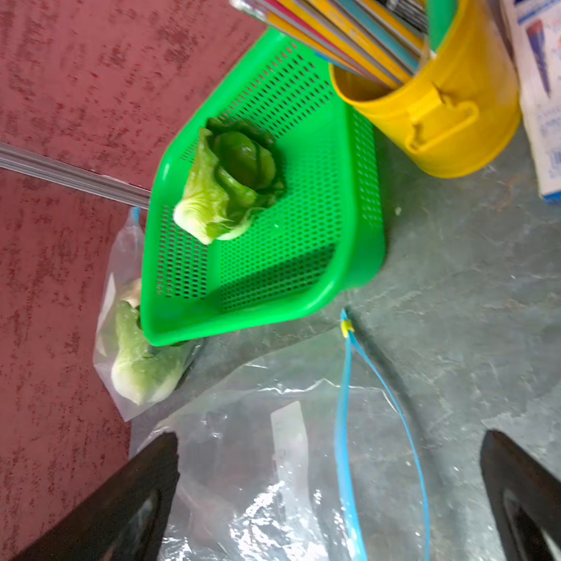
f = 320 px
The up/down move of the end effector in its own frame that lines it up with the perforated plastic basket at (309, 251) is 52 millimeters down.
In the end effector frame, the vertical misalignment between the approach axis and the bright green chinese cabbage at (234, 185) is 15 millimeters up.
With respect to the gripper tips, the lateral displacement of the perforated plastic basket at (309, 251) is 20 millimeters left.
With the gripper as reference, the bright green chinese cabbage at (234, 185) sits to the left.
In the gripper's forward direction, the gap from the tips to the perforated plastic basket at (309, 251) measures 272 millimeters.
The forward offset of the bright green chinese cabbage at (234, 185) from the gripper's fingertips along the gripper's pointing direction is 287 millimeters.
